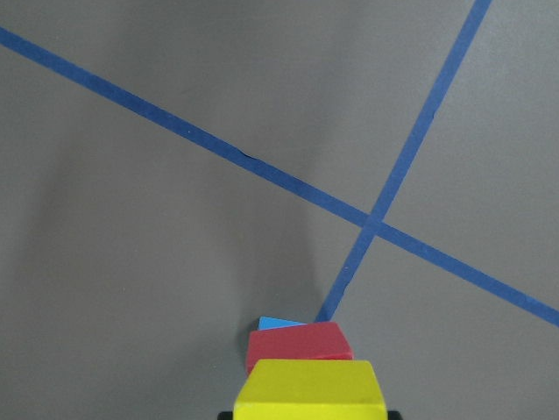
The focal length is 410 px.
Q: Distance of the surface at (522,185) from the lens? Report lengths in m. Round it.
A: 0.28 m
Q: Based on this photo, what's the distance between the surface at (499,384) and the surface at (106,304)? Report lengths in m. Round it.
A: 0.28 m
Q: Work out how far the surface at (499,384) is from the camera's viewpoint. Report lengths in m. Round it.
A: 0.29 m
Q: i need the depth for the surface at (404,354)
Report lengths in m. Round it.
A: 0.29 m
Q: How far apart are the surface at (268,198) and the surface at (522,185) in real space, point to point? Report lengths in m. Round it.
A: 0.17 m
